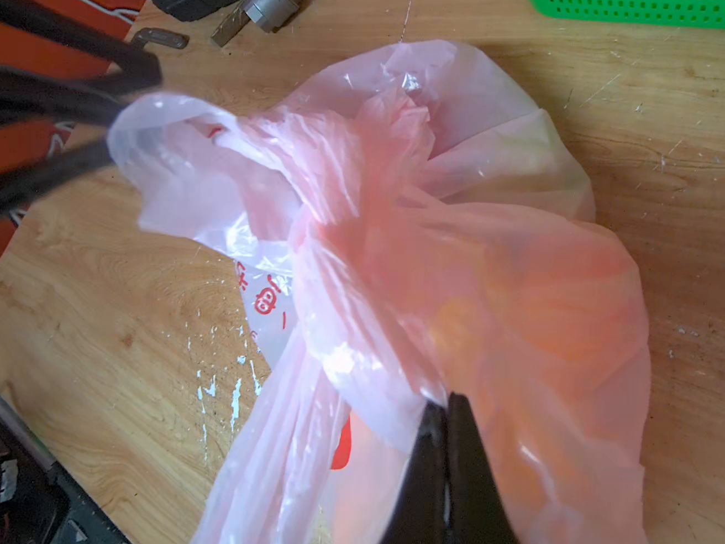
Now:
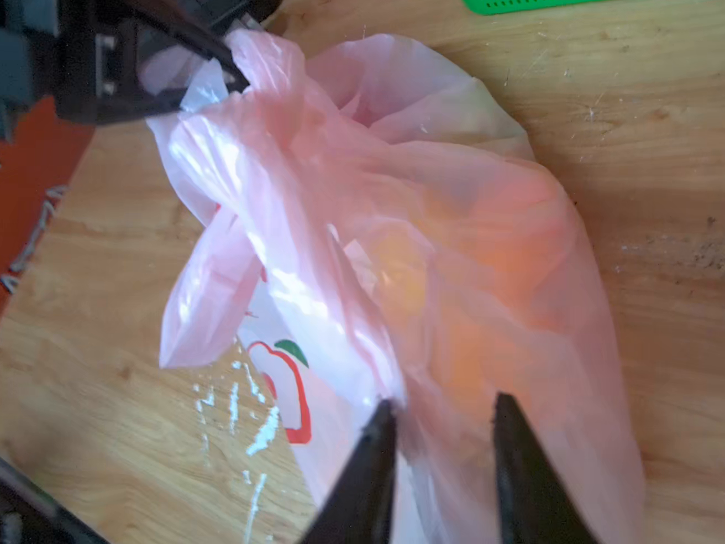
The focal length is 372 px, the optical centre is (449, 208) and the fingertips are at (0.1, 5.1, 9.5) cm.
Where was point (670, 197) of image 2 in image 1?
out of view
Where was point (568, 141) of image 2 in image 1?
[632, 191]
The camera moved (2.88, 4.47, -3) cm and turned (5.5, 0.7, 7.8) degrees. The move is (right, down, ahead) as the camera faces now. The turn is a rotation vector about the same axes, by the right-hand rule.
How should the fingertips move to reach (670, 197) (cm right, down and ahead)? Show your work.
In image 1: out of view, so can't triangulate
Depth ≈ 24.4 cm
Right of the camera = (x − centre x) × depth / focal length = (670 − 449) × 24.4 / 372 = 14.5 cm
Down from the camera = (y − centre y) × depth / focal length = (197 − 208) × 24.4 / 372 = -0.7 cm
From the fingertips = (right, down, depth) − fingertips = (14.5, -0.7, 24.4) − (0.1, 5.1, 9.5) = (14.4, -5.8, 14.9) cm
Between the fingers? no
